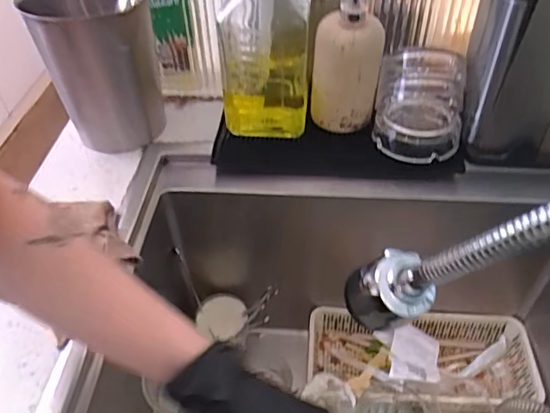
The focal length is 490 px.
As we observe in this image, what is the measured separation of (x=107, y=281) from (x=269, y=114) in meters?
0.355

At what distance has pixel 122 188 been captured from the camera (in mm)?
582

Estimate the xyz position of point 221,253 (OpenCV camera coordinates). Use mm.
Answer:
(-75, 66, 684)

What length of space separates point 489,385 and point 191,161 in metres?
0.523

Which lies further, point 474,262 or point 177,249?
point 177,249

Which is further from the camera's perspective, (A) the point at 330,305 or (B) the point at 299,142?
(A) the point at 330,305

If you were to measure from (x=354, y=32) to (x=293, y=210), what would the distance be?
0.215 m

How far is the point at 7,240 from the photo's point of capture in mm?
323

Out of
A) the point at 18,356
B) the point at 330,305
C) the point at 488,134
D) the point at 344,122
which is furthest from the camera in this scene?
the point at 330,305

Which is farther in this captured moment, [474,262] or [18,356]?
[18,356]

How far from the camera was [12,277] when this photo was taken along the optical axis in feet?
1.091

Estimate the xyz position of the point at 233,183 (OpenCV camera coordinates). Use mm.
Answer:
(-50, -27, 585)

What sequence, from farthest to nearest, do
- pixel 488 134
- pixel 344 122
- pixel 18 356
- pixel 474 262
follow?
pixel 344 122 → pixel 488 134 → pixel 18 356 → pixel 474 262

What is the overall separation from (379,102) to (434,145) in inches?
3.42

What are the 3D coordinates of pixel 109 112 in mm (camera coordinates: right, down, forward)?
(-197, -112, 583)

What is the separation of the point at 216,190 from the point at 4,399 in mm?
298

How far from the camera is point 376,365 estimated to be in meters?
0.684

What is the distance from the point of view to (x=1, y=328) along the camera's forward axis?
442mm

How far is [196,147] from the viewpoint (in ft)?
2.038

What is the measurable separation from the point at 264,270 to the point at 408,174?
0.243 meters

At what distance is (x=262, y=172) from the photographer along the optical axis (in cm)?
59.7

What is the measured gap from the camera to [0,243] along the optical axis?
1.062 feet

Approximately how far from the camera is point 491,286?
0.690m
